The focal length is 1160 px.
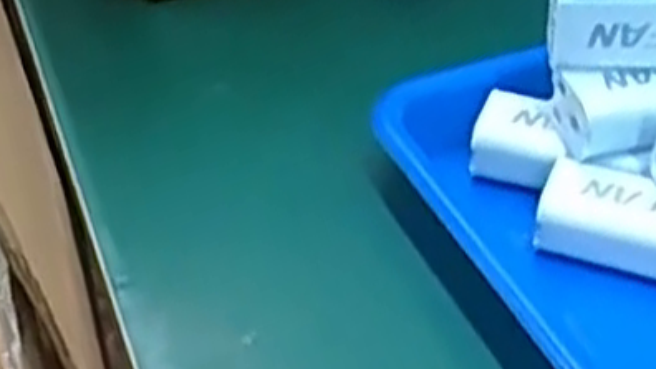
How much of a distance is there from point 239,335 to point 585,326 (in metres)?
0.13

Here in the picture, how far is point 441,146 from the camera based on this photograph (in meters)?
0.45

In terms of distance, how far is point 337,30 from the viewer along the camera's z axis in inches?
21.23

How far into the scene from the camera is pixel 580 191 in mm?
411

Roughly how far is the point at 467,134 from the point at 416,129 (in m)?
0.02

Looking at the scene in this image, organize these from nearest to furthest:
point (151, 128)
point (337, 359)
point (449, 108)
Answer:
point (337, 359) → point (449, 108) → point (151, 128)

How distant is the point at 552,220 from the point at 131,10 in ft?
0.80

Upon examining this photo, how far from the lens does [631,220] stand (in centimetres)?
40.5

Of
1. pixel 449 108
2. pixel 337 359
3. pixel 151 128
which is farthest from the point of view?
pixel 151 128

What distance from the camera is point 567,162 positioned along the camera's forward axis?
16.49 inches

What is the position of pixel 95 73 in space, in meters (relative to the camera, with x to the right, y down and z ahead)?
(-0.106, -0.051, 0.530)

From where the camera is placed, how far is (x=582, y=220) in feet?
1.34

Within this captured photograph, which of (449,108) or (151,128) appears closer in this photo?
(449,108)

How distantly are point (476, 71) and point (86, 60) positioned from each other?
185 mm

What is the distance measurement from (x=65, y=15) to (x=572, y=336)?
0.933 feet

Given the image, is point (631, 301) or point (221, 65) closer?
point (631, 301)

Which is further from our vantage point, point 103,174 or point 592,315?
point 103,174

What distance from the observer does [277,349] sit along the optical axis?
39.8 centimetres

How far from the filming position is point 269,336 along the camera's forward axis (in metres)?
0.40

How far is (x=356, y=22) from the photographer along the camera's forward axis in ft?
1.80

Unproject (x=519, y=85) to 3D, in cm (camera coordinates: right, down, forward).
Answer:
(7.6, -3.9, 45.4)

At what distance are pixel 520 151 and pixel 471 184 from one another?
23 mm

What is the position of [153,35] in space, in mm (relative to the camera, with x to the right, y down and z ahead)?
(-82, -70, 543)
